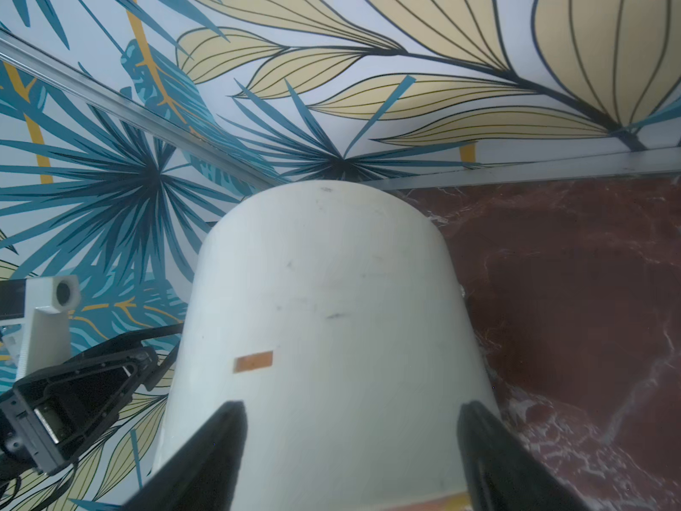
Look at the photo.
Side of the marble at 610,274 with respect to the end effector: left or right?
right
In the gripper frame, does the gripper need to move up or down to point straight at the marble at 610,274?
down
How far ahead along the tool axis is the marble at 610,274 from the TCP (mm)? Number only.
147
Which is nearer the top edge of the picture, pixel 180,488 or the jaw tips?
the jaw tips
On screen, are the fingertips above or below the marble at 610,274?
below
